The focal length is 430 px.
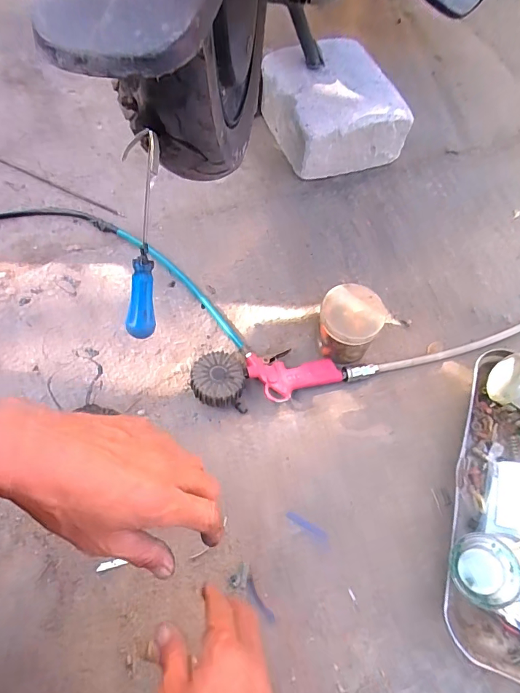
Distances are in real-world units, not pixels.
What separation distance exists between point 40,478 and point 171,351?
1.153 feet

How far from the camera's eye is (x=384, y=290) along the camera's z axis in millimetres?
651

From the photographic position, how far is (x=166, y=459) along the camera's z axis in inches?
11.70

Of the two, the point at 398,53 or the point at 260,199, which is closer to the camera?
the point at 260,199

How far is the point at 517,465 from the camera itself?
19.57 inches

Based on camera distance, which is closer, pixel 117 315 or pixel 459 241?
pixel 117 315

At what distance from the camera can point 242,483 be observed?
0.528 metres

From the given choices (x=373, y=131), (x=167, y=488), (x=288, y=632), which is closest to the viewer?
(x=167, y=488)

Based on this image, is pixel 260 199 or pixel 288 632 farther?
pixel 260 199

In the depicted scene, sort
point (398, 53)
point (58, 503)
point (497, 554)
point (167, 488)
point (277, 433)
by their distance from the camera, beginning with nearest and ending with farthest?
1. point (58, 503)
2. point (167, 488)
3. point (497, 554)
4. point (277, 433)
5. point (398, 53)

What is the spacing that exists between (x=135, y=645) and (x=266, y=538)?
6.73 inches

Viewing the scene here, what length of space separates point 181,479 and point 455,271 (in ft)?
1.853

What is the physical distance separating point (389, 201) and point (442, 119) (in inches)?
9.80

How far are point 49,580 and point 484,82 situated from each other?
1.145 m

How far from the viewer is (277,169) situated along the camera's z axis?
2.449ft

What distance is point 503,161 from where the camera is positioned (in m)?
0.787

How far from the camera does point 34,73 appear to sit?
2.609 ft

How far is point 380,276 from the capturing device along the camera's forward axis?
2.175 feet

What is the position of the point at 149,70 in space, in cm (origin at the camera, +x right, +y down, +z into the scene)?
(-5.5, -13.8, 21.4)

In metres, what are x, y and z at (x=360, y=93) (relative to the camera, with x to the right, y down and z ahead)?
(0.171, -0.431, 0.728)

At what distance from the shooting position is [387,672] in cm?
44.0

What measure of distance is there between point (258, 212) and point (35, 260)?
0.356 meters

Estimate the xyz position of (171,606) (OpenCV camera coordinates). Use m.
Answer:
(-0.096, 0.282, 0.463)
